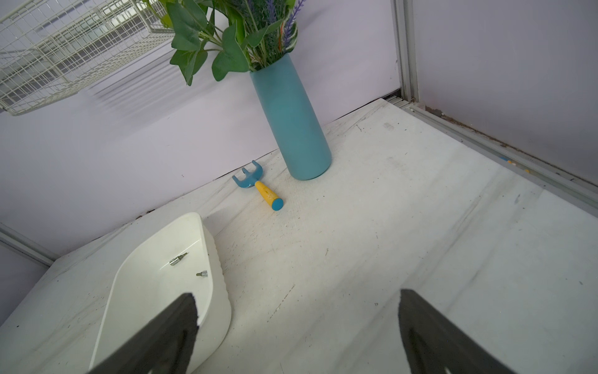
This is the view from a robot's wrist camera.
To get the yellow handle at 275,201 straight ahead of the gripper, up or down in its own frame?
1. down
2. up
1

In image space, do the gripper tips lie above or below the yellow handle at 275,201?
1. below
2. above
1

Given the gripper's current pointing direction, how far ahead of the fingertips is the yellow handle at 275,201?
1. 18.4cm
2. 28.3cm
2

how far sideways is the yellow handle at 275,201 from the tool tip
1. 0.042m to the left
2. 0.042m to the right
1

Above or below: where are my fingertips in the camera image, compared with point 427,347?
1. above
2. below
1

